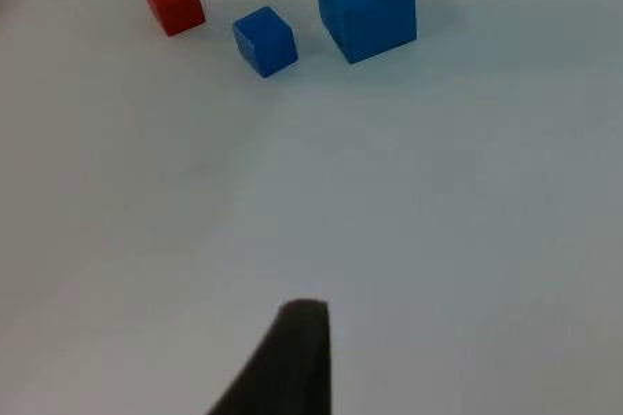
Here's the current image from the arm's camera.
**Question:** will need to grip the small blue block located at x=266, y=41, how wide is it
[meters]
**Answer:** around 0.037 m

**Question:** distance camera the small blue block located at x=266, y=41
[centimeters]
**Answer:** around 52.7 cm

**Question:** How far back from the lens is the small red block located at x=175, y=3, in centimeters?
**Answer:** around 55.9 cm

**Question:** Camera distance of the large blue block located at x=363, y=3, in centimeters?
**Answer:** around 51.3 cm

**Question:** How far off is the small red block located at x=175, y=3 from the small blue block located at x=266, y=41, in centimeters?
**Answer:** around 7.7 cm

